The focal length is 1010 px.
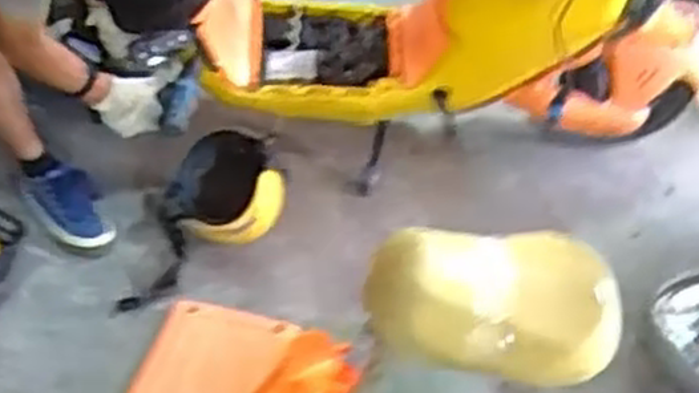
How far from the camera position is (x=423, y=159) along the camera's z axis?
2179 millimetres

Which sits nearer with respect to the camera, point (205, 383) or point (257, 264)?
point (205, 383)

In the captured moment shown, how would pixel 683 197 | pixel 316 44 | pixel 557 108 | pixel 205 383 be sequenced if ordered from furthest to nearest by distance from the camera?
1. pixel 683 197
2. pixel 316 44
3. pixel 557 108
4. pixel 205 383

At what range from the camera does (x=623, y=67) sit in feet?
6.97

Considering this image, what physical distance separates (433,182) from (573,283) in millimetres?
583

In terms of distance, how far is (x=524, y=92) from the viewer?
2.11 m

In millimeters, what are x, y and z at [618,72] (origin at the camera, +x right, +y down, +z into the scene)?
(561, -259, 2139)

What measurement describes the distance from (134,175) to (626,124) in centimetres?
106.5

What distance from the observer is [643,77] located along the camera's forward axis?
2142 mm

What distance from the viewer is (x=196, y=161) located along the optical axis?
2.04 m

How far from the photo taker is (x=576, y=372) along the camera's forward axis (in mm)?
1585

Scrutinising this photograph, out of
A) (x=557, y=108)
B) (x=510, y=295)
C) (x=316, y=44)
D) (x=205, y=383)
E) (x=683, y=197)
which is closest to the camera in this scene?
(x=510, y=295)

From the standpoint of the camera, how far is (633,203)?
7.922ft

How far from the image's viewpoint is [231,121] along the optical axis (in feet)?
7.23

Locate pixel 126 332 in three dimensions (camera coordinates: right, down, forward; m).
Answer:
(-0.412, 0.252, 1.861)

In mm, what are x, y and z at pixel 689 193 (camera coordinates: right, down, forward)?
(808, -7, 2436)

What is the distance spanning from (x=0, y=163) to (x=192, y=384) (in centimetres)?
76.6

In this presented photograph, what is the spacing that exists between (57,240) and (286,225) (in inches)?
18.02

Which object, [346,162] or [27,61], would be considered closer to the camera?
[27,61]

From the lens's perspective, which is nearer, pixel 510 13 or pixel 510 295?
pixel 510 295

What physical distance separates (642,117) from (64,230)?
4.045 feet

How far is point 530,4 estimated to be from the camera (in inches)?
75.15

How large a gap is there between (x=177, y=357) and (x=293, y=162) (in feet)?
1.91
